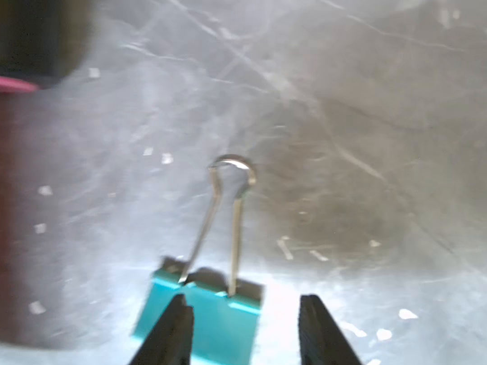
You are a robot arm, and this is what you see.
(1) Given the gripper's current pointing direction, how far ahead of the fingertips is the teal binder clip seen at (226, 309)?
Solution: 2.7 cm or so.
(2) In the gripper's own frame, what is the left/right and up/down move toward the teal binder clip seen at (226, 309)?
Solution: Shift 0.6 cm left and 3.7 cm down.
